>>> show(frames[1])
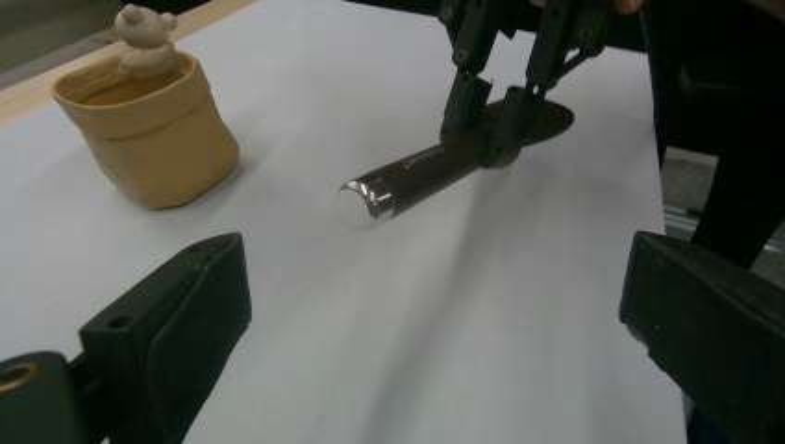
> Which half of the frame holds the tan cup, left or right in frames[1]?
left
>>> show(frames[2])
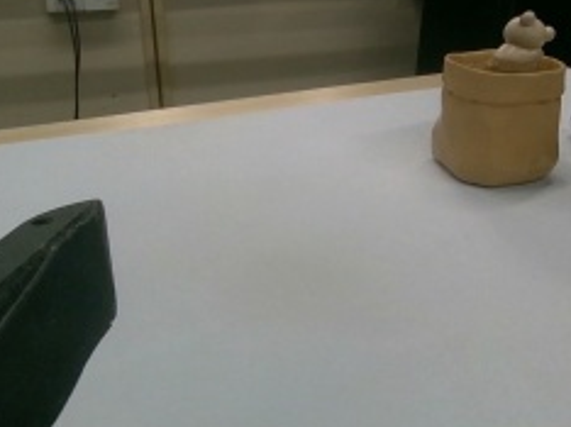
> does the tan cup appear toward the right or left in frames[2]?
right
